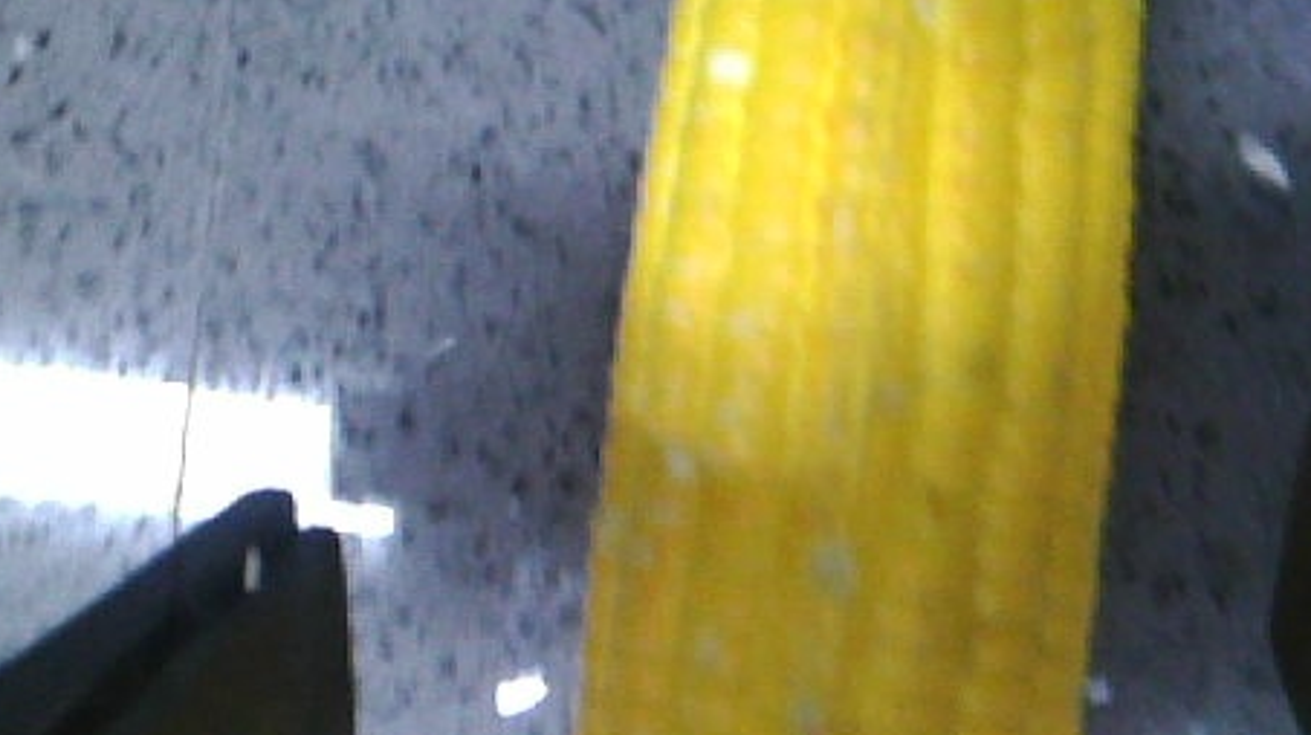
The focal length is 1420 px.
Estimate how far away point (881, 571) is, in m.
0.12
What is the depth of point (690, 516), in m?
0.13
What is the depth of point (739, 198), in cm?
12.9
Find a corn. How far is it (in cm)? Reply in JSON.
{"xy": [860, 426], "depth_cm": 12.5}
